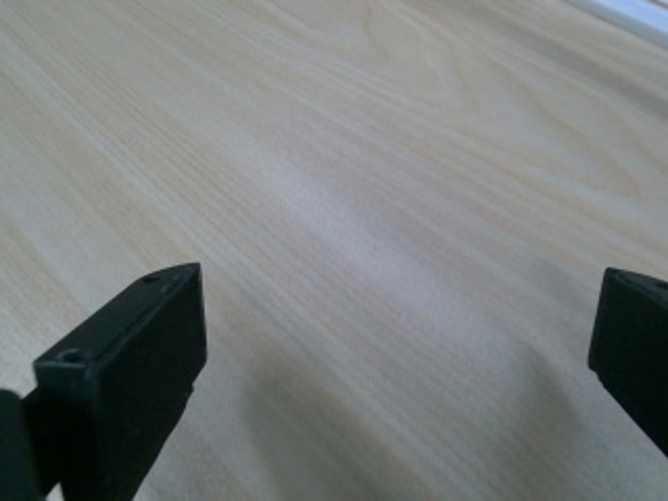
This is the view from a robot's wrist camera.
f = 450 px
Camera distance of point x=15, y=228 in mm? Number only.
137
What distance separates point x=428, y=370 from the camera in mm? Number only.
111
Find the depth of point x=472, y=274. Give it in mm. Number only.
122
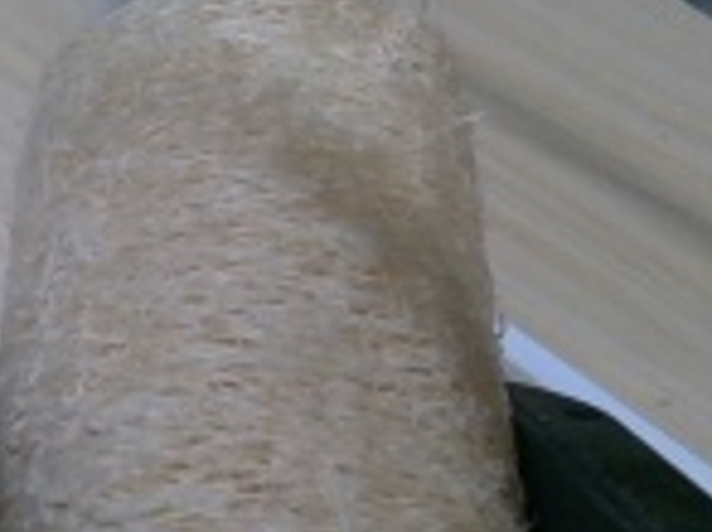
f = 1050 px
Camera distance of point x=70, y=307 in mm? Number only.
88
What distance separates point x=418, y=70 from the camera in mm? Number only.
109
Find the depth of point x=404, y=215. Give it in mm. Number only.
97
